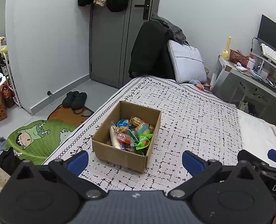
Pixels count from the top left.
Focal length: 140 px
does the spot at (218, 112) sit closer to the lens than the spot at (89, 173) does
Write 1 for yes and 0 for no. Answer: 0
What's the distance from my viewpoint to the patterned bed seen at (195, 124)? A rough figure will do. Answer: 60 cm
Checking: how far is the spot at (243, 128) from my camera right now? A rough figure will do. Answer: 61 cm
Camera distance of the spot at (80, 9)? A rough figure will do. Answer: 120 cm
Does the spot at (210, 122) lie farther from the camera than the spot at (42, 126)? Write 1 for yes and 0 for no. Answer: 0
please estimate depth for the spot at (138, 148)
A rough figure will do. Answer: 40 cm
